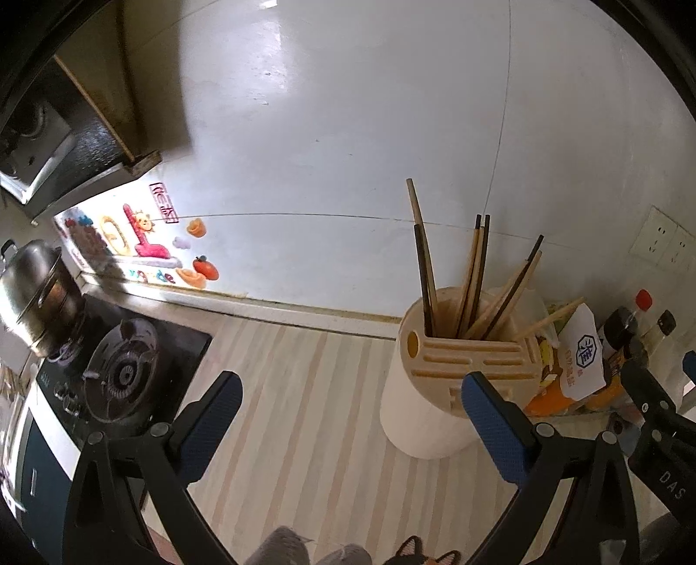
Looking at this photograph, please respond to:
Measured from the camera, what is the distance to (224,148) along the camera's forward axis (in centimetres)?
23.6

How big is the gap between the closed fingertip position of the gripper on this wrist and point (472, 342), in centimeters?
12.2

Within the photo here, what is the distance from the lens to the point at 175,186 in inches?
11.02

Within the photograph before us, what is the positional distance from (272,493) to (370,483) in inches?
5.43

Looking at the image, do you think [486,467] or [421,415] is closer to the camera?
[421,415]

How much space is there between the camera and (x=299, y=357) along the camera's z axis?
1.386 feet

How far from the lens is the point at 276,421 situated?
35.4 cm

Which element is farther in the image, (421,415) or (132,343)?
(132,343)

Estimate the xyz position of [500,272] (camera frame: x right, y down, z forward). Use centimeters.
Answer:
(17.6, -3.0, 29.7)

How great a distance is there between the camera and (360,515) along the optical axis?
0.250 meters

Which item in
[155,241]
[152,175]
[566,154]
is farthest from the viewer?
[155,241]

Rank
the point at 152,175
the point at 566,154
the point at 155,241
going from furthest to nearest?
the point at 155,241 > the point at 152,175 > the point at 566,154

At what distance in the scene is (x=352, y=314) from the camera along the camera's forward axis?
16.39 inches

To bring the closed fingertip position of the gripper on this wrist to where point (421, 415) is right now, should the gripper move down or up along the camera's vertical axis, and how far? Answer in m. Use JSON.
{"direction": "down", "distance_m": 0.061}

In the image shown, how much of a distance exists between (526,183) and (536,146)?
0.041m

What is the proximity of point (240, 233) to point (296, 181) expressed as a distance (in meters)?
0.121

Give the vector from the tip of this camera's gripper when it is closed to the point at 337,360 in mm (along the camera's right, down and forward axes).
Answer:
(-32, 66, 286)

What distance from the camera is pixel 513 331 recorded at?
217 millimetres

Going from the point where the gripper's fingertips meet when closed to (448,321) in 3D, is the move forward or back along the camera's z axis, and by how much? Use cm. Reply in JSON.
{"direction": "forward", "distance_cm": 11.4}

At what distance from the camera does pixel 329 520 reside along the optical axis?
0.827 ft

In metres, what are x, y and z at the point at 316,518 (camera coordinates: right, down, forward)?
(-0.055, 0.288, 0.255)

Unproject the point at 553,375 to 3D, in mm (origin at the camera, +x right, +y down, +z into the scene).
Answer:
(218, 88, 229)

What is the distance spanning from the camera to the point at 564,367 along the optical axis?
247 millimetres

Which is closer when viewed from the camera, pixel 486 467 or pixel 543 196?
pixel 543 196

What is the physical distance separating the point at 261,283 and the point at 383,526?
0.392m

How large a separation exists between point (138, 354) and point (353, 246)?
0.444 meters

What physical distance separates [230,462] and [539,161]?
534mm
